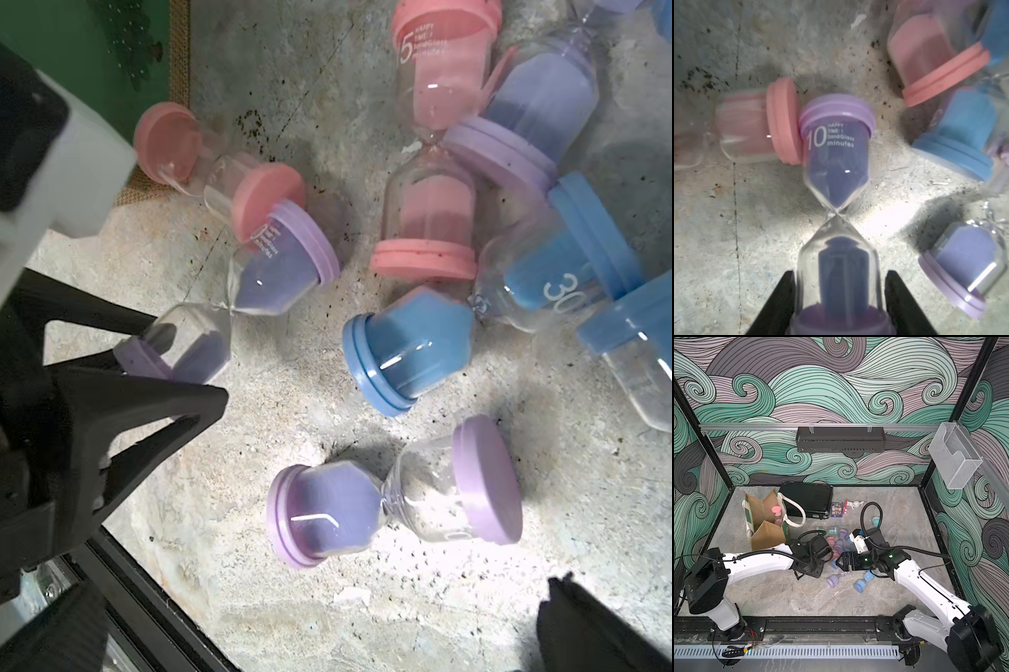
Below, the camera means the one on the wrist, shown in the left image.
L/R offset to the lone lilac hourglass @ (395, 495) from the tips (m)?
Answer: Right: 0.033 metres.
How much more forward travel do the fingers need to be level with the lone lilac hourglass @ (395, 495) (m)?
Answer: 0.077 metres.
